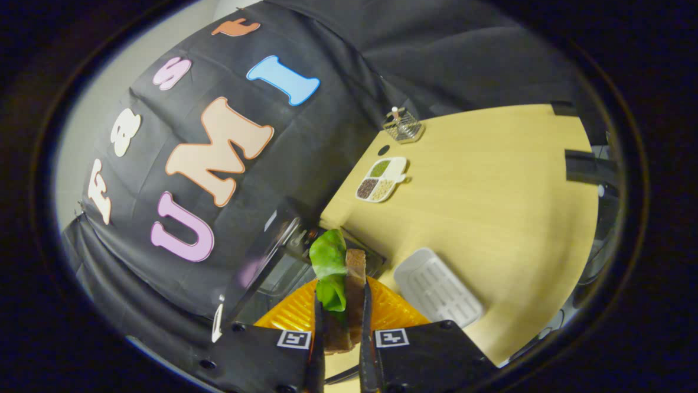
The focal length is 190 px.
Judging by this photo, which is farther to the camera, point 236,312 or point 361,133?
point 361,133

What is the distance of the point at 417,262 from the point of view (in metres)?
0.26

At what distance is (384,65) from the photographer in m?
0.69

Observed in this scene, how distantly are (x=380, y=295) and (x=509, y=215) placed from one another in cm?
25.0

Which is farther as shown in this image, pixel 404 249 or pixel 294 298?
pixel 404 249

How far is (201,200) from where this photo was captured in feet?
1.86

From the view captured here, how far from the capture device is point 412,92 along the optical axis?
78.1 cm

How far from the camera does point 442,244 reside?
284 millimetres

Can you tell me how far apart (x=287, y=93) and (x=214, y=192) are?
513mm

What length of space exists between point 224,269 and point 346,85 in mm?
1047

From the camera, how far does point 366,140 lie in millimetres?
783

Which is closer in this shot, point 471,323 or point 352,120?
point 471,323

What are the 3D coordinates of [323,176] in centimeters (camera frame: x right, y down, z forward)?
(-9.6, -8.9, 73.8)

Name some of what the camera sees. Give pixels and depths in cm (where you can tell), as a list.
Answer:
- wire basket [403,125]
- toaster oven [283,259]: 24.5 cm
- orange ridged plate [392,313]: 8.3 cm
- food [345,277]: 12.1 cm
- white slotted tray [437,288]: 21.9 cm
- wooden table [493,176]: 27.2 cm

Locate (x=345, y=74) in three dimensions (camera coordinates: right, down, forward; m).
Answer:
(-0.013, -0.617, 0.695)

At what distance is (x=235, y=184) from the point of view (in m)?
0.61

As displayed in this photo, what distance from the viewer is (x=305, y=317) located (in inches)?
3.17

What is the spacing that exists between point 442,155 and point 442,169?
52 mm
